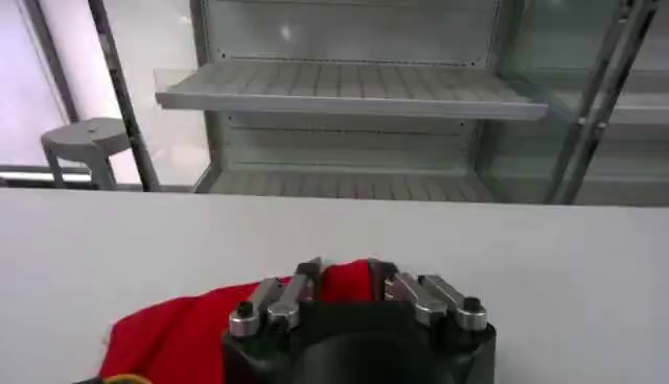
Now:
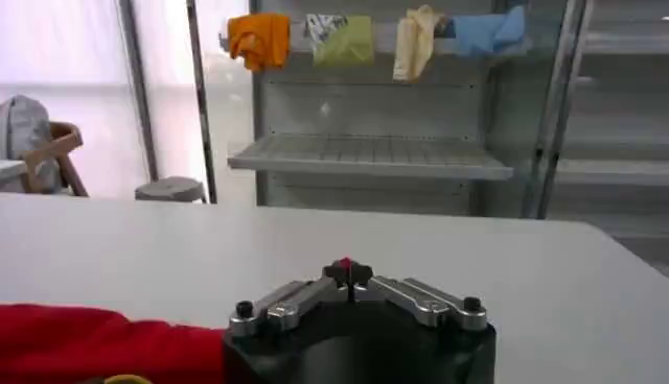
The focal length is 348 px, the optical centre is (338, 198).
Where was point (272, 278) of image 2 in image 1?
out of view
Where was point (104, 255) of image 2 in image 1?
out of view
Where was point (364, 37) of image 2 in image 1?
out of view
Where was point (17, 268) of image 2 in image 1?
out of view
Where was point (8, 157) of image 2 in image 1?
out of view
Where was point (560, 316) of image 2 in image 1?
out of view
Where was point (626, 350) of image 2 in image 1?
out of view
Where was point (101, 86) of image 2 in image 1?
out of view
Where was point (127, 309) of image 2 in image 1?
out of view
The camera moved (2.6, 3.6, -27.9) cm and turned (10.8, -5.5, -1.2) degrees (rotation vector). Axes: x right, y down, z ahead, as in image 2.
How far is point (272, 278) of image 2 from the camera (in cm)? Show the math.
In image 1: out of view, so can't triangulate
Estimated depth ≈ 38.9 cm
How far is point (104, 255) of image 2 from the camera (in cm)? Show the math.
In image 1: out of view, so can't triangulate
Estimated depth ≈ 43.5 cm
